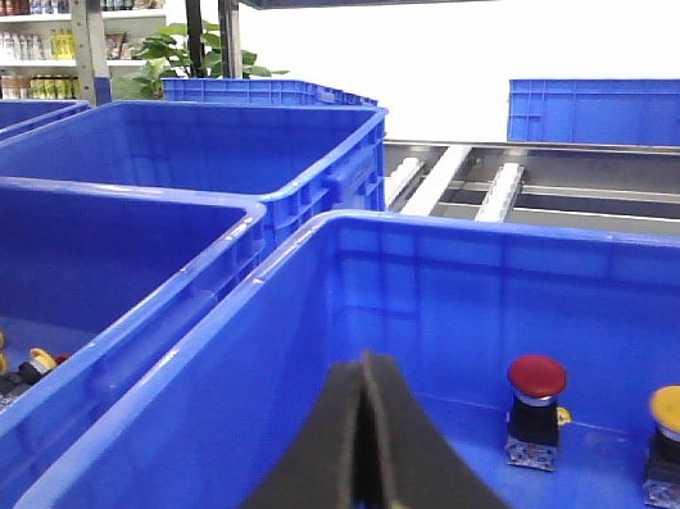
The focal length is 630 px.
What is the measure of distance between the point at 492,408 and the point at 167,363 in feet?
0.935

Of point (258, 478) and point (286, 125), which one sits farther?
point (286, 125)

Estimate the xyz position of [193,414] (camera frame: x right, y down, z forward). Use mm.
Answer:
(-78, 85, 340)

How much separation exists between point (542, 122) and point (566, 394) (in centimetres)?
105.7

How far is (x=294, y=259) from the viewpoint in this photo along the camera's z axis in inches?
17.22

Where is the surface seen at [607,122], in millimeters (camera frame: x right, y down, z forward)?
(591, -292, 1387)

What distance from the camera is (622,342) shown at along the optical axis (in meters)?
0.446

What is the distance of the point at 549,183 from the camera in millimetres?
1099

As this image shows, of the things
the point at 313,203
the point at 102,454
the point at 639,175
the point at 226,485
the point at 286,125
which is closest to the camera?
the point at 102,454

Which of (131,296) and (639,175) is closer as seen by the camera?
(131,296)

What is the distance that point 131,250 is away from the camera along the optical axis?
1.890 feet

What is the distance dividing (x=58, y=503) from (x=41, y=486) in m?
0.011

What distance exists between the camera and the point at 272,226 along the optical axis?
1.757 ft

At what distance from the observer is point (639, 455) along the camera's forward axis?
459mm

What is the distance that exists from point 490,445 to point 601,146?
0.757 meters

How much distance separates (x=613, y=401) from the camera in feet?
1.542

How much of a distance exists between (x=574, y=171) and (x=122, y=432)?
0.959 meters

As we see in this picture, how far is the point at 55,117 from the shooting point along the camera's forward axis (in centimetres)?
88.8

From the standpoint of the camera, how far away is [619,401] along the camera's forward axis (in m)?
0.469

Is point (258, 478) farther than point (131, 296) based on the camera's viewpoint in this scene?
No

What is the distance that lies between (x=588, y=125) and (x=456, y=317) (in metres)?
1.075

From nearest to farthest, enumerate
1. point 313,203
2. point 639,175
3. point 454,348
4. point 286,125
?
point 454,348 < point 313,203 < point 286,125 < point 639,175

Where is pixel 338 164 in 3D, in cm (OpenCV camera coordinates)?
(-0.2, -9.1, 63.7)
